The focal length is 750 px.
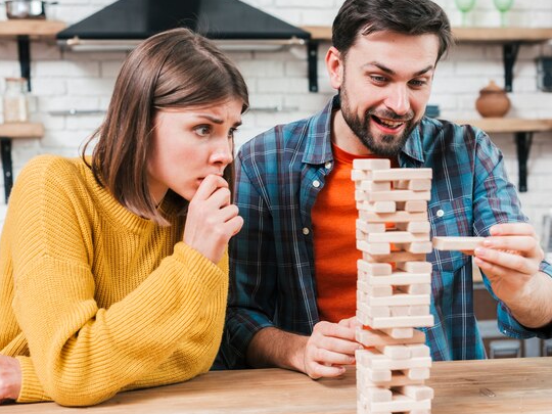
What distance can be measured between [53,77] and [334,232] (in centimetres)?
233

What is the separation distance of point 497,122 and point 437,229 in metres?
2.13

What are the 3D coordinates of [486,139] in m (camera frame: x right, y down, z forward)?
(0.54, -0.17, 1.94)

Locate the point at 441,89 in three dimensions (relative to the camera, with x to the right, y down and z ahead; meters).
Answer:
(0.89, -0.63, 4.04)

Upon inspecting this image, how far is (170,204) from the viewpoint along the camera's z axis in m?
1.55

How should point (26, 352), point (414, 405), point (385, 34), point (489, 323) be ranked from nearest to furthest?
point (414, 405), point (26, 352), point (385, 34), point (489, 323)

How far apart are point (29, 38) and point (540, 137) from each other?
2.74 metres

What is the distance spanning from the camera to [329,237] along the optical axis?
1886 millimetres

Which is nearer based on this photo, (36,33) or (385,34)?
(385,34)

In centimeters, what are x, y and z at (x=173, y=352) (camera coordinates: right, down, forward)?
(-18, 26, 133)

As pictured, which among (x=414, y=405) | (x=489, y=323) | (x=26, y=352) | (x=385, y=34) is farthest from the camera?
(x=489, y=323)

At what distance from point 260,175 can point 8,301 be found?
29.7 inches

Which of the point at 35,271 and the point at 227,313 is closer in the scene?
the point at 35,271

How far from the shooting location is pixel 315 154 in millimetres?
1917

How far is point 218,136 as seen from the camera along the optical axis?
55.9 inches

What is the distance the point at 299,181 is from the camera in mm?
1926

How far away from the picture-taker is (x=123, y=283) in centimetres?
144

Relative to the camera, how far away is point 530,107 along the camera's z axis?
4.16 m

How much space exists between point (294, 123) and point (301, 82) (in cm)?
192

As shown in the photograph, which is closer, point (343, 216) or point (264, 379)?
point (264, 379)

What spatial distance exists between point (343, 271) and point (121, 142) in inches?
27.8

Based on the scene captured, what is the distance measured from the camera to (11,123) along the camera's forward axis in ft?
11.6

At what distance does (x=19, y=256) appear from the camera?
1.30 meters
